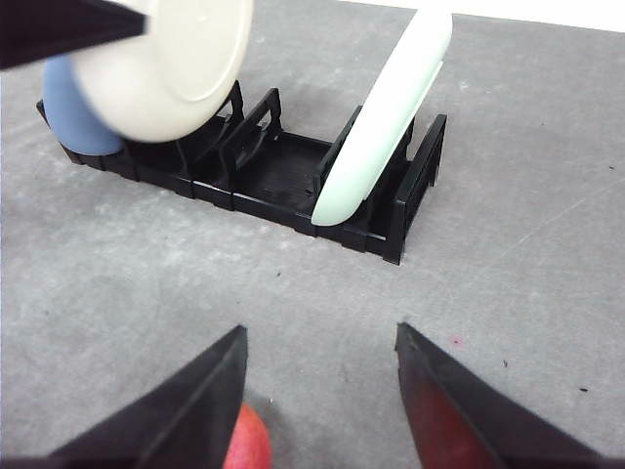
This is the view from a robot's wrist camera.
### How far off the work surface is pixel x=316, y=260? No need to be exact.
Roughly 0 cm.

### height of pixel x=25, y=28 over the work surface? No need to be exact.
Roughly 23 cm.

